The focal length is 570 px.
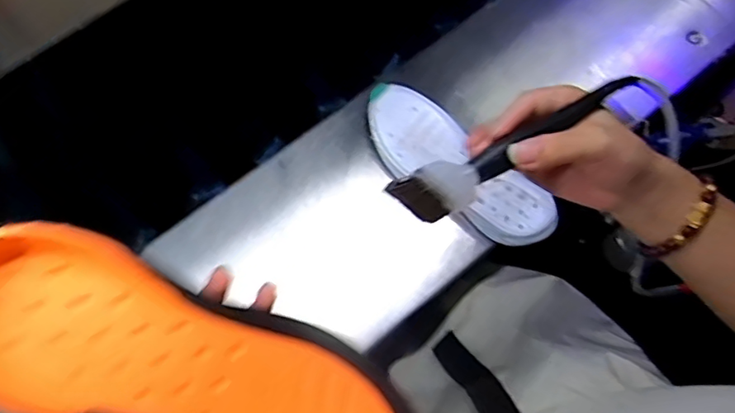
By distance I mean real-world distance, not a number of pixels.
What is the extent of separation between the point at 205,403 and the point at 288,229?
313 millimetres

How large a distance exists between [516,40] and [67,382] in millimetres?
604

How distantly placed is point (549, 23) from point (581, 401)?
0.468 metres

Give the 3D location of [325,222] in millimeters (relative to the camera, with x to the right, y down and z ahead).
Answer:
(-47, 18, 637)

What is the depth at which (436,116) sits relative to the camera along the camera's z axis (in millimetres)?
639

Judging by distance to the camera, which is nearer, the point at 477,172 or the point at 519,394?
the point at 477,172

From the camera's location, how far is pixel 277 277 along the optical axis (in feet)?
2.026

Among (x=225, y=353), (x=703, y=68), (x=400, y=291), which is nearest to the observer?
(x=225, y=353)

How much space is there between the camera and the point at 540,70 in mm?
702

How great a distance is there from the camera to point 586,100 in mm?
351

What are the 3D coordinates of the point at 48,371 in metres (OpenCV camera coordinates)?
(-0.169, 0.087, 0.300)

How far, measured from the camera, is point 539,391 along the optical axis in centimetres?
44.4

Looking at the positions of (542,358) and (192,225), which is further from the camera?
(192,225)

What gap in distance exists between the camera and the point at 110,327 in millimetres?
318

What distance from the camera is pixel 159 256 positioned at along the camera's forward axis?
0.607 metres

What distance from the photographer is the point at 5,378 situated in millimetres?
288

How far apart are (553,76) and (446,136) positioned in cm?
18.0

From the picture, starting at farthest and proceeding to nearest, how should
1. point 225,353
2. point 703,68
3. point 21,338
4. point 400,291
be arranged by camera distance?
point 703,68
point 400,291
point 225,353
point 21,338

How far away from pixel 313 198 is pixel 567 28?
378 millimetres

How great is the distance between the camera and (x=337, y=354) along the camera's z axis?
36.7 cm

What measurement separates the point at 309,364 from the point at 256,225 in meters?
0.294

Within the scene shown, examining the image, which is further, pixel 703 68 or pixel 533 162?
pixel 703 68

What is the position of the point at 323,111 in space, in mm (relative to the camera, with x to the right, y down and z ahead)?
(-56, -119, 715)
